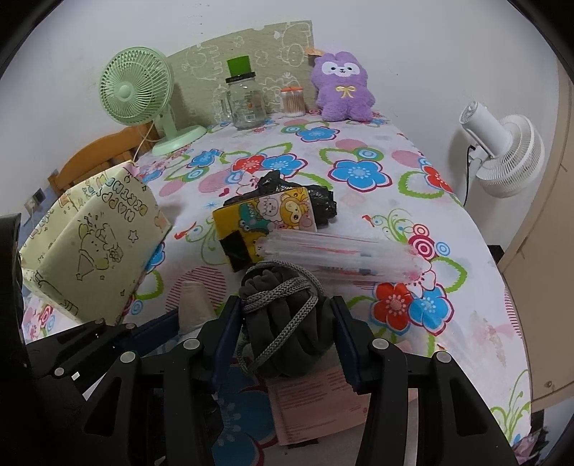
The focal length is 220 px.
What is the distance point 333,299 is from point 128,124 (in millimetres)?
607

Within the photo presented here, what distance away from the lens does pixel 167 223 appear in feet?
0.764

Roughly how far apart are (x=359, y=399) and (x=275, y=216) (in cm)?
13.3

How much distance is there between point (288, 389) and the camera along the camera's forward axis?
0.344 ft

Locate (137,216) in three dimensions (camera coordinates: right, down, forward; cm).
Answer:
(-14.7, -2.9, 18.4)

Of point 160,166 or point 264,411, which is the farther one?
point 160,166

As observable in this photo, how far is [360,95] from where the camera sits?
383 millimetres

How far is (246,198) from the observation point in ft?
0.635

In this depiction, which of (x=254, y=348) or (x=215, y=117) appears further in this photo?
(x=215, y=117)

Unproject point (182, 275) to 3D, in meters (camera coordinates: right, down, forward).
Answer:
(-0.094, 0.027, 0.186)

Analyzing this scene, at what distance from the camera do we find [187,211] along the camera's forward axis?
25.8 cm

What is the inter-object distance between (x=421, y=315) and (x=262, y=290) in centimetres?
11.1

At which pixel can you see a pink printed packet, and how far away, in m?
(316, 405), 0.096 m

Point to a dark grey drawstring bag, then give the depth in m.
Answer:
(283, 323), 0.098 m

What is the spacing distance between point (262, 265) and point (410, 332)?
106 mm

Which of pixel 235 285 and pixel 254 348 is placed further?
pixel 235 285

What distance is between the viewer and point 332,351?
11.6cm

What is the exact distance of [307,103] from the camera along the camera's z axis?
52.4 cm

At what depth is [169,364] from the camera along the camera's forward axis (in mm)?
61
